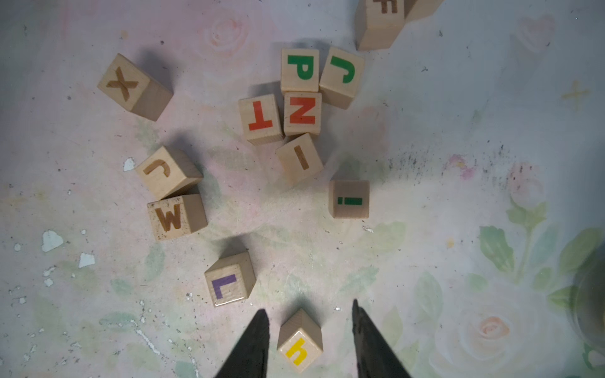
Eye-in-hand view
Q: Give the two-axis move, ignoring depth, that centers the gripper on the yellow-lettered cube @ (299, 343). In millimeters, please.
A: 5 left, 98 down
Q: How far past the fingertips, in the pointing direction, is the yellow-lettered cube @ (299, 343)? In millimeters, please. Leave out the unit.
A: 46
